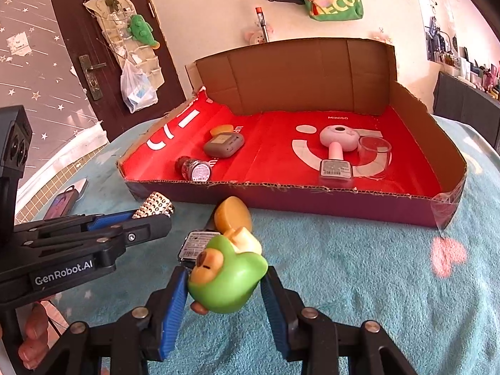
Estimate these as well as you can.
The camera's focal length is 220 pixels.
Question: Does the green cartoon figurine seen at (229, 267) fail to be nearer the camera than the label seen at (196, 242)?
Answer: no

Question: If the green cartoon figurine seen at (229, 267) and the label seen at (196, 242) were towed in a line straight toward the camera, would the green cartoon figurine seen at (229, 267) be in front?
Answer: yes

